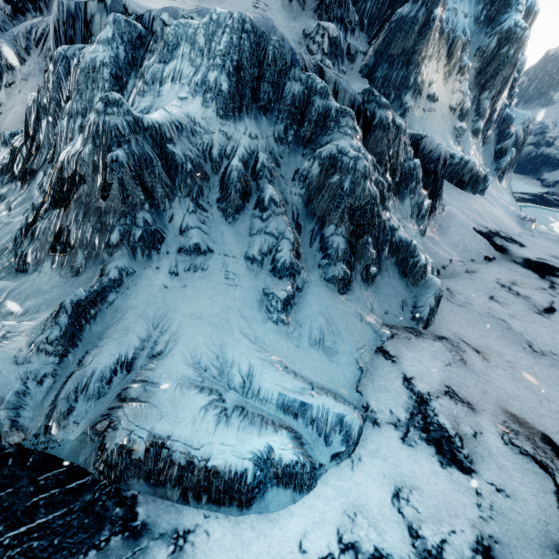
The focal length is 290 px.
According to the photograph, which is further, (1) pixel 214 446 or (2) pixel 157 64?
(2) pixel 157 64

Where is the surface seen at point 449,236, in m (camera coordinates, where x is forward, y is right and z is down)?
(11.01, 6.57, -1.65)

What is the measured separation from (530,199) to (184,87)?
104 feet

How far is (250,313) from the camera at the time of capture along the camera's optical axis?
478 centimetres

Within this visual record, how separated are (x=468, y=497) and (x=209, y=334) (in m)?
4.05

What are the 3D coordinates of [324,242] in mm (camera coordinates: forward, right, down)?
(5951, 932, -780)

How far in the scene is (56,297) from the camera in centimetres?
441

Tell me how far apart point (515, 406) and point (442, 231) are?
7636mm

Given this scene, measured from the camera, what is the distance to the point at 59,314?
149 inches

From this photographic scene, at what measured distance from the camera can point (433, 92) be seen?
15.7 metres

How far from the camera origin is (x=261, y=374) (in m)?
4.06

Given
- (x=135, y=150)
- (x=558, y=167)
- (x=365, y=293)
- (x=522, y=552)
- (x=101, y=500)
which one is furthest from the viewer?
(x=558, y=167)

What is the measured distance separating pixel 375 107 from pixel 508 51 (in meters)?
15.3

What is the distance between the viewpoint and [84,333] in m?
3.93

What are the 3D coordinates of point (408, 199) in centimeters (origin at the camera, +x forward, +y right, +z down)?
(890, 404, -250)

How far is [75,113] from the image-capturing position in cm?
633

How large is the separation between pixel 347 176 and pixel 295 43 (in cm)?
1253

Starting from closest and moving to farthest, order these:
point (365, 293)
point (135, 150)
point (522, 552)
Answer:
point (522, 552), point (135, 150), point (365, 293)

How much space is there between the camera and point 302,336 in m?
5.01

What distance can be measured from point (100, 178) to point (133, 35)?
462 cm

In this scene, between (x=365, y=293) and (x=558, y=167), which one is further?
(x=558, y=167)

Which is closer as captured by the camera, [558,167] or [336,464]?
[336,464]

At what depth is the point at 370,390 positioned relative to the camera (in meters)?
4.78
